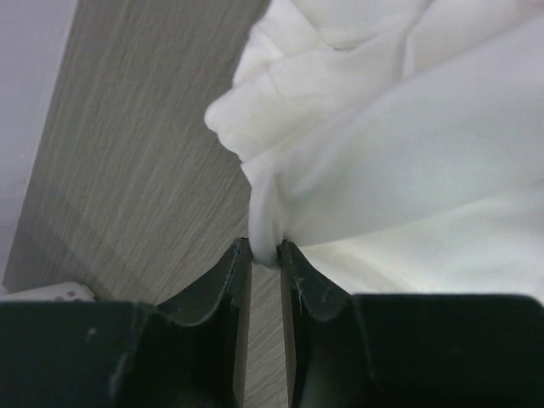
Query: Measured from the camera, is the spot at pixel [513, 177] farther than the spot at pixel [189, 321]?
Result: Yes
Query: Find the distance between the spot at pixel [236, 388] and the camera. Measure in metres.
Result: 0.08
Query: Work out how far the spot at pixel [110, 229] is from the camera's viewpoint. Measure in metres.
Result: 0.31
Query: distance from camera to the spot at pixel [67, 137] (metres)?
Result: 0.30
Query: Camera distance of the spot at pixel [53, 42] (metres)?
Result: 0.26
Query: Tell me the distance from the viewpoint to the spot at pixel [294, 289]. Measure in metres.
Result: 0.09
